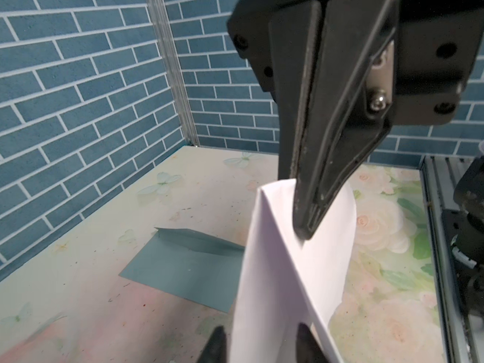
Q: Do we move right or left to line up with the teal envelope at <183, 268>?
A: left
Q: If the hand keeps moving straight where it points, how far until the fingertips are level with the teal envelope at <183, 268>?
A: 27.5 centimeters
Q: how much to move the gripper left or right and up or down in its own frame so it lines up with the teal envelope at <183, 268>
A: left by 12.9 centimeters and down by 22.0 centimeters
